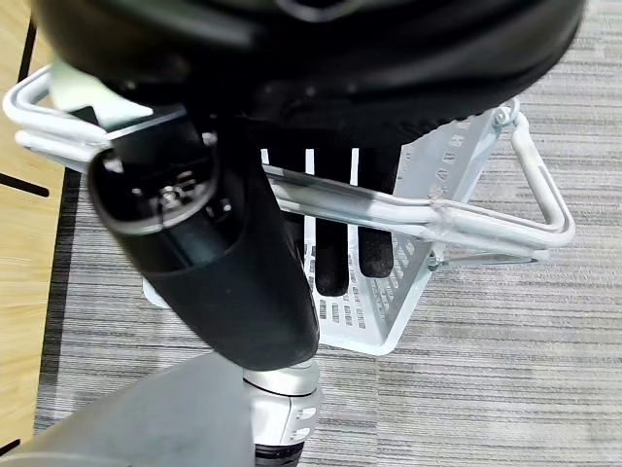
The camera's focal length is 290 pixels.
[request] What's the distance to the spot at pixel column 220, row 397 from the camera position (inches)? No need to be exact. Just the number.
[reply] 7
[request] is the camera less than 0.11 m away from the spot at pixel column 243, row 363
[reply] Yes
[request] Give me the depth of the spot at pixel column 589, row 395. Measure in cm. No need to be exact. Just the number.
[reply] 58
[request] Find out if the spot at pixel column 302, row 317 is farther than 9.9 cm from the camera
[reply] No
